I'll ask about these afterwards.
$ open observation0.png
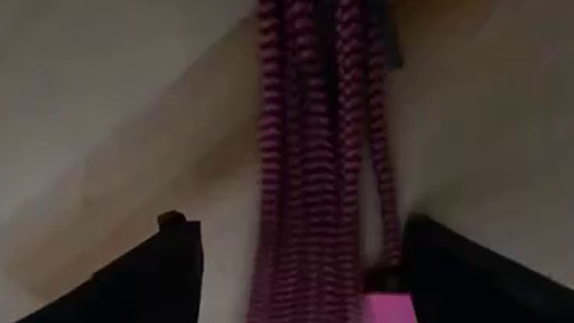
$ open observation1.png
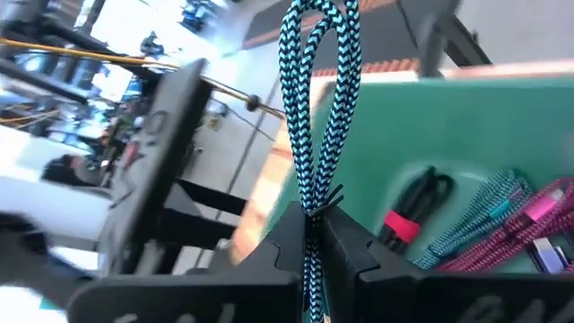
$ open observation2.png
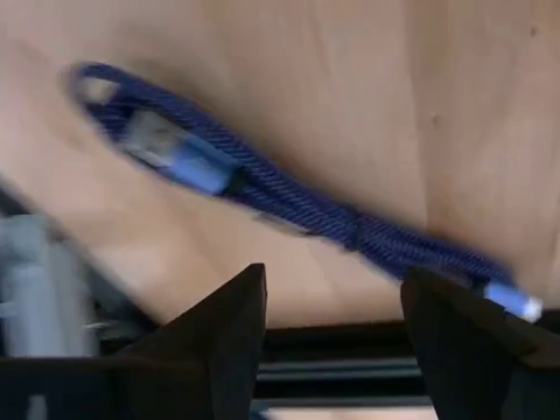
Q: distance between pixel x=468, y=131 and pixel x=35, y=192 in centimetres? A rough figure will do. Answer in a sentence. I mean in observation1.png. The real-world distance between pixel x=468, y=131 and pixel x=35, y=192 is approximately 489 cm.
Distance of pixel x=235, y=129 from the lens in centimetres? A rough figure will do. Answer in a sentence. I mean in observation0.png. The camera sees pixel x=235, y=129 at a depth of 10 cm.
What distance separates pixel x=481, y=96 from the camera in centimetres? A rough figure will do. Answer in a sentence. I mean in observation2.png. Pixel x=481, y=96 has a depth from the camera of 10 cm.
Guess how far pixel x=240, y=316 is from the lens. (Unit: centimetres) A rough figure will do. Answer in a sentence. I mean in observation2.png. The camera is separated from pixel x=240, y=316 by 8 cm.
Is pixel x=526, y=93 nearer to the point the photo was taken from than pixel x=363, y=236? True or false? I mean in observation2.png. True
